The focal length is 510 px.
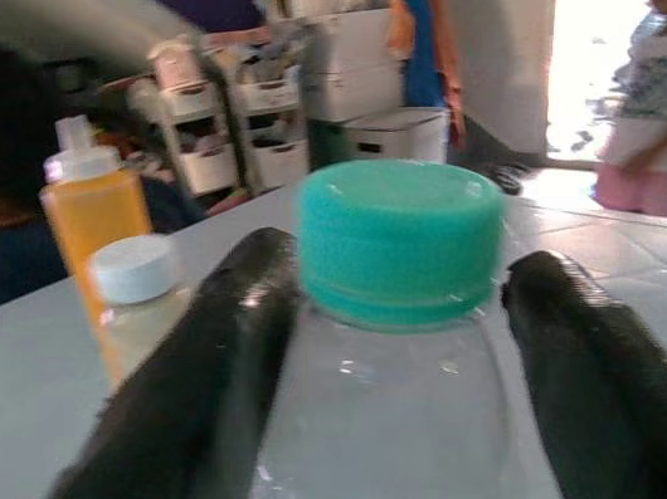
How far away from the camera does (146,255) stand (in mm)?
243

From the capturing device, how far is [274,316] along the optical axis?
0.074m

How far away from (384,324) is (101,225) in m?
0.286

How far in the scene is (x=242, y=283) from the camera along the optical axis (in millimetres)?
76

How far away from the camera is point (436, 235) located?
6.8cm

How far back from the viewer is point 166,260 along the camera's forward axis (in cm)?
24.6

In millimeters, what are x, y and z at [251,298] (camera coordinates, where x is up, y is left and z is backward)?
(-7, 12, -72)

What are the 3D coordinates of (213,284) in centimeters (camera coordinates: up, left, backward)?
(-0.5, 1.8, -7.7)

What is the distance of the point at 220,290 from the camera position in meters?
0.074

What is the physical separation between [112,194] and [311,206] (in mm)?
285

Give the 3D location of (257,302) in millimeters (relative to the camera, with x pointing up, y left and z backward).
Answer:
(-7, 11, -72)

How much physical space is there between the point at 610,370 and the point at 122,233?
317 millimetres

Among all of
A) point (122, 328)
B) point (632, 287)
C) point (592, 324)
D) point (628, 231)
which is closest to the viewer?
point (592, 324)

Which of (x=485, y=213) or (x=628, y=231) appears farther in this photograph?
(x=628, y=231)

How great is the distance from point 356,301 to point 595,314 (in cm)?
3.4

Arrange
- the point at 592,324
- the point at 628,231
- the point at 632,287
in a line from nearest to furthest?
the point at 592,324
the point at 632,287
the point at 628,231

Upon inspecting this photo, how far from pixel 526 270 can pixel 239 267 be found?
4.8cm

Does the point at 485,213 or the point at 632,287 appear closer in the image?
the point at 485,213

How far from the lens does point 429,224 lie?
2.68 inches

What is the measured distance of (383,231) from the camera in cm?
6.9

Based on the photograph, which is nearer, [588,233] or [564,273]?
[564,273]

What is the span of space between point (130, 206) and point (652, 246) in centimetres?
47.1

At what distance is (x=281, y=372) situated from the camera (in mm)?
77
